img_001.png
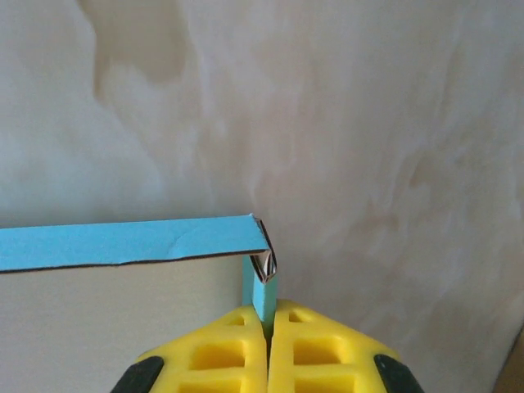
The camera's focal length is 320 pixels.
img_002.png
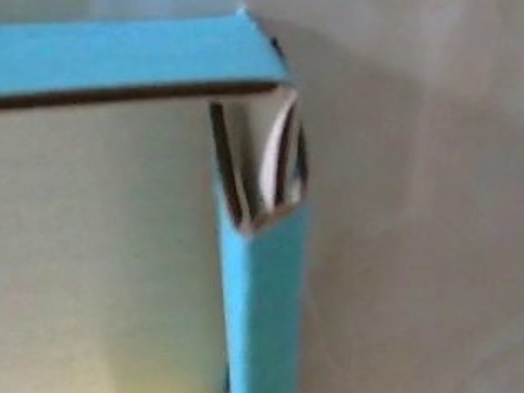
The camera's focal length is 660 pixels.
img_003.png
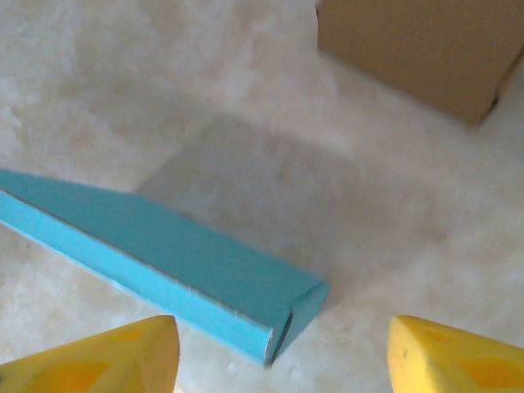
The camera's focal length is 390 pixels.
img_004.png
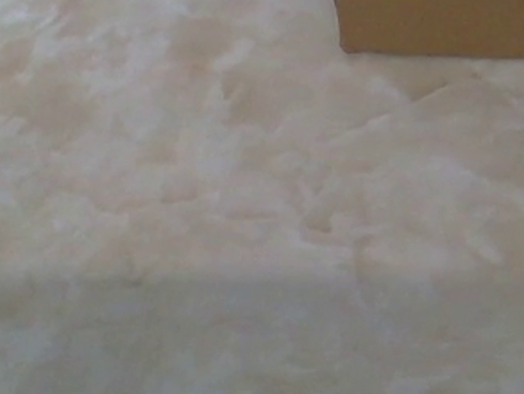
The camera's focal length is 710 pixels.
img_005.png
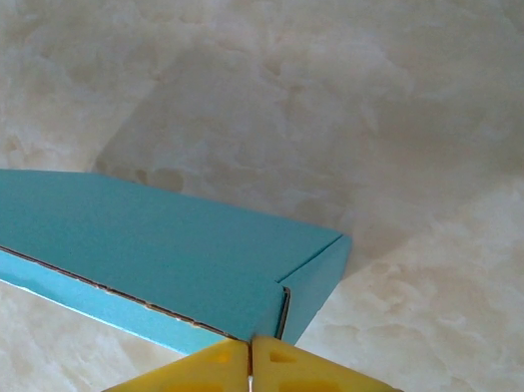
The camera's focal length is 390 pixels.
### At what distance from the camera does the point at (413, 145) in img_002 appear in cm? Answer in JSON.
{"value_cm": 7.3}

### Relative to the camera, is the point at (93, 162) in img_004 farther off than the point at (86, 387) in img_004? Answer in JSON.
{"value": true}

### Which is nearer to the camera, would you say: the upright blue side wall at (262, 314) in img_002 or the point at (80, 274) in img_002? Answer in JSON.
{"value": "upright blue side wall at (262, 314) in img_002"}

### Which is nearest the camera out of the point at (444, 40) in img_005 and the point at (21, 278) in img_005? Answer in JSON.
{"value": "point at (21, 278) in img_005"}

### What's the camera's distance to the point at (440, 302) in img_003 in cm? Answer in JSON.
{"value_cm": 28.0}

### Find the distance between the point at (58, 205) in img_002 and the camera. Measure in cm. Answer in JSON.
{"value_cm": 6.9}

